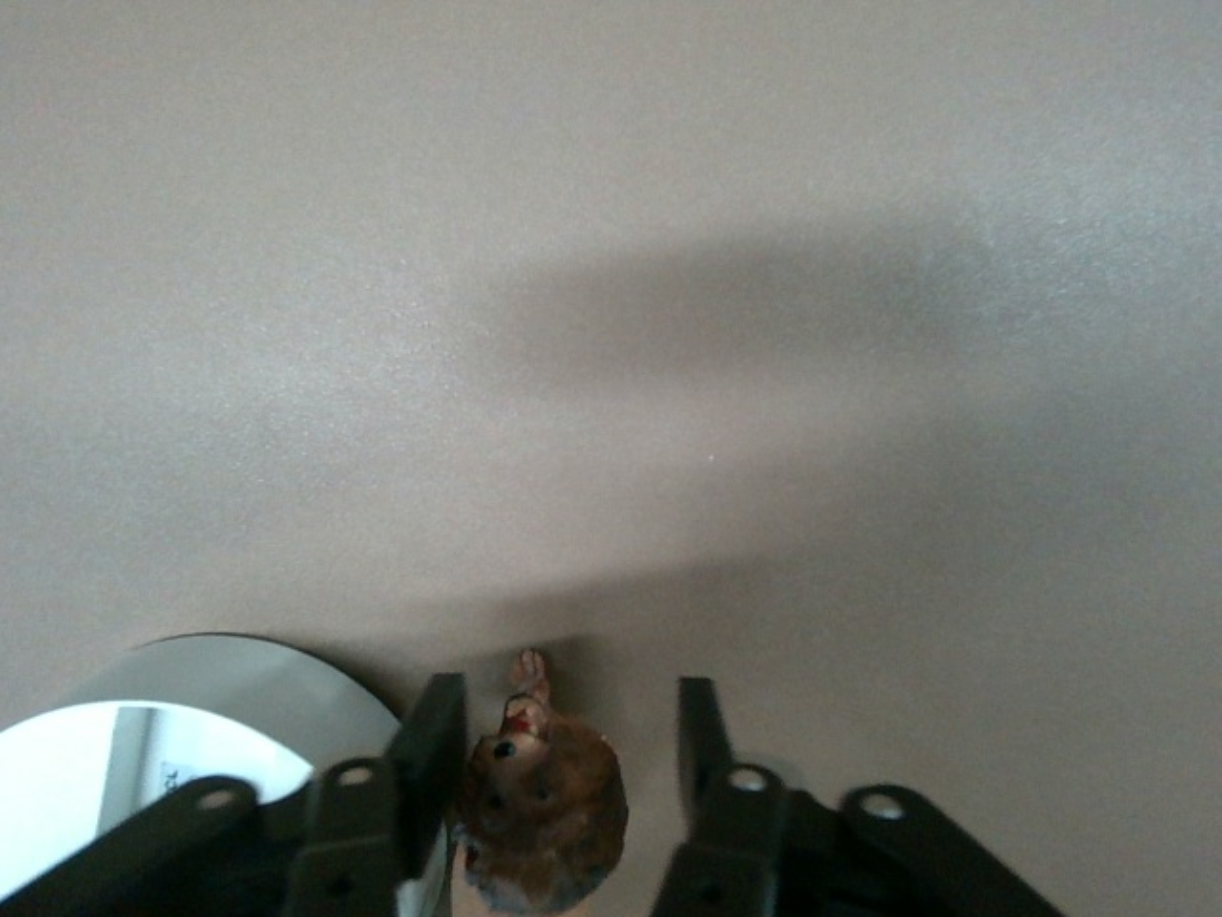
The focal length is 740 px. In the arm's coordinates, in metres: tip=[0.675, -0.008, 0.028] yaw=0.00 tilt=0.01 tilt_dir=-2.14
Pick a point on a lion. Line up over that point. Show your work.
Lion: pixel (547, 814)
Going straight down, the gripper lands at: (570, 746)
Gap right in the image ≈ -0.002 m
Gap up in the image ≈ 0.001 m
Image right, in the arm's axes = (cos(yaw), sin(yaw)) = (cos(0.00), sin(0.00)) = (1.000, 0.000)
Image up, in the arm's axes = (-sin(yaw), cos(yaw)) = (0.000, 1.000)
Move = gap right × image right + gap up × image up = -0.002 × (1.000, 0.000) + 0.001 × (0.000, 1.000) = (-0.002, 0.001) m
New position = tip + move = (0.675, -0.008) + (-0.002, 0.001) = (0.673, -0.007) m
Length of the move = √((-0.002)² + 0.001²) = 0.002 m
Lined up before moving (within 0.02 m)? 0.002 < 0.02, so yes
